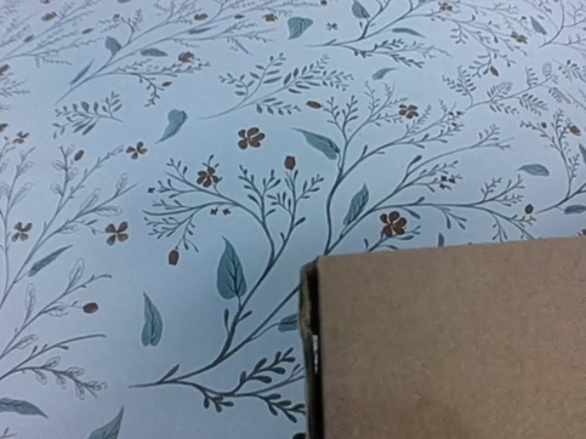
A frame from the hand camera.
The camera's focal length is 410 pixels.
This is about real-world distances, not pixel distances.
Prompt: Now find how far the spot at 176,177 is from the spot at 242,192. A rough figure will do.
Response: Estimated: 4 centimetres.

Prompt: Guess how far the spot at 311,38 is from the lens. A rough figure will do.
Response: Roughly 29 centimetres from the viewpoint.

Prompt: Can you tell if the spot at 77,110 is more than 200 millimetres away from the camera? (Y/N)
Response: Y

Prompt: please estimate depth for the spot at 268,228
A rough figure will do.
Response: It's 21 centimetres away.

